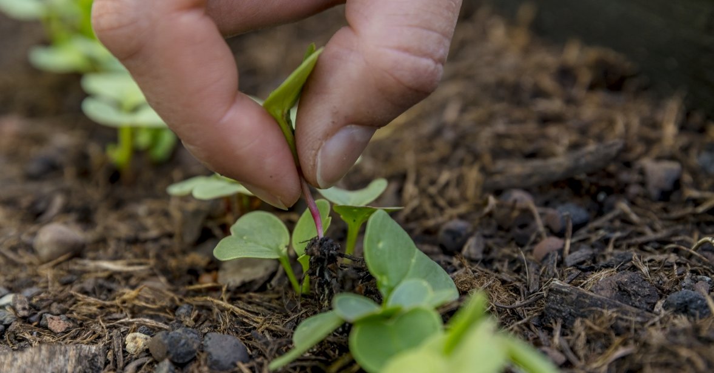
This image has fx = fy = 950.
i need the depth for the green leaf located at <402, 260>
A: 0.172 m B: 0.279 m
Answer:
A
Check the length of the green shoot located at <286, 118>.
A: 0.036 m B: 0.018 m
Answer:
A
